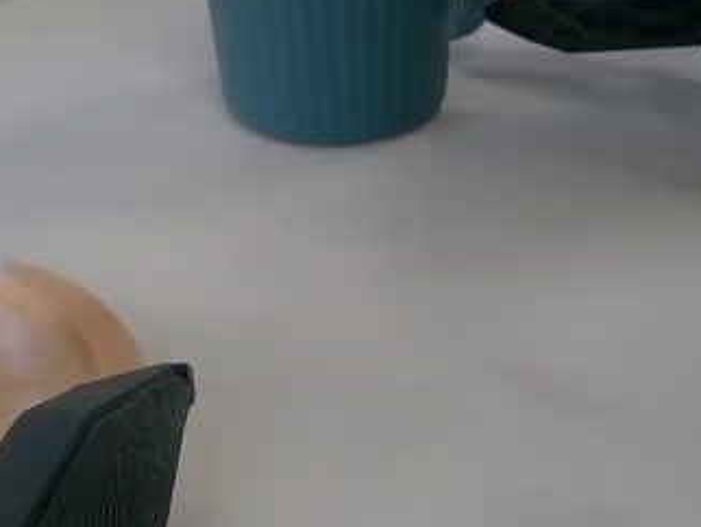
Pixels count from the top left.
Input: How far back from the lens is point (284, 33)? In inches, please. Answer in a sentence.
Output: The depth is 9.8 in.
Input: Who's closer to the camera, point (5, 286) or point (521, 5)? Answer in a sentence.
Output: That would be point (5, 286).
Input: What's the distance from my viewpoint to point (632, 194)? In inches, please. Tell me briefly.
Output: Depth: 9.7 in.
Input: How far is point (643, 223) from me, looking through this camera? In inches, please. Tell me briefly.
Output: Roughly 9.3 in from the viewpoint.
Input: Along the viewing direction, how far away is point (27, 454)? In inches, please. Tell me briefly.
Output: Close to 2.9 in.
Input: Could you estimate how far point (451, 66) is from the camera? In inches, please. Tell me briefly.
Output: Roughly 12.5 in from the viewpoint.
